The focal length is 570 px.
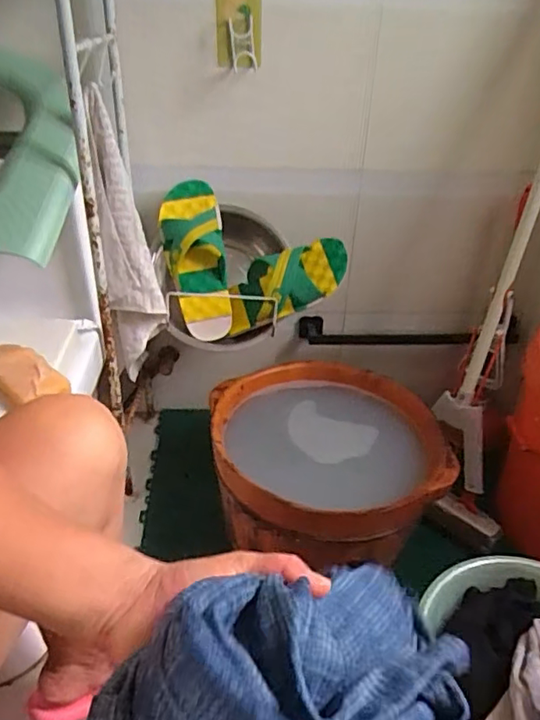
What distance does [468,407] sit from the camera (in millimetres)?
984

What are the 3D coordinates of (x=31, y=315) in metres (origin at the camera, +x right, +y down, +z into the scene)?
(-0.355, -0.067, 0.848)

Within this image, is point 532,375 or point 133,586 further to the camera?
point 532,375

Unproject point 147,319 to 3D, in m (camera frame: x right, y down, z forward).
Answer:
(-0.191, -0.063, 0.888)

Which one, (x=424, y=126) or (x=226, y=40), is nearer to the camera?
(x=226, y=40)

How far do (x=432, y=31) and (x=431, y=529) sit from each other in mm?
830

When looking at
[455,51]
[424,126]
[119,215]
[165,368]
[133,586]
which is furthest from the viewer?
[165,368]

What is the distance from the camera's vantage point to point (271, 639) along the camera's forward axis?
0.892 ft

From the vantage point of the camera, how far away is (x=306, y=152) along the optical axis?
1.002m

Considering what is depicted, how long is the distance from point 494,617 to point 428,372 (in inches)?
23.09

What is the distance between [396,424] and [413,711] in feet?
2.337

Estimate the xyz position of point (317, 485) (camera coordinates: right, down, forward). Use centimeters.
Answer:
(7.9, 21.0, 95.8)

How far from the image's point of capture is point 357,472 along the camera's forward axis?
924 millimetres

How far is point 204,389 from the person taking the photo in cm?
123.6

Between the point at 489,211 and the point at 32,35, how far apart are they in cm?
85.0

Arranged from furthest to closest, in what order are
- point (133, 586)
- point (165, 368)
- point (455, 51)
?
point (165, 368)
point (455, 51)
point (133, 586)

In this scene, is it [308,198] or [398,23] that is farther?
[308,198]

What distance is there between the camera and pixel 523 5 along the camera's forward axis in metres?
0.830

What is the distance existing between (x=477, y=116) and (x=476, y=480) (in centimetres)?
63.7

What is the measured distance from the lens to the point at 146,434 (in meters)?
1.249

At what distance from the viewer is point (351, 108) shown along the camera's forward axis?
97.7cm

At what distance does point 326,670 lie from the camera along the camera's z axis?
271mm

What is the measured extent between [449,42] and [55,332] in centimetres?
76.8
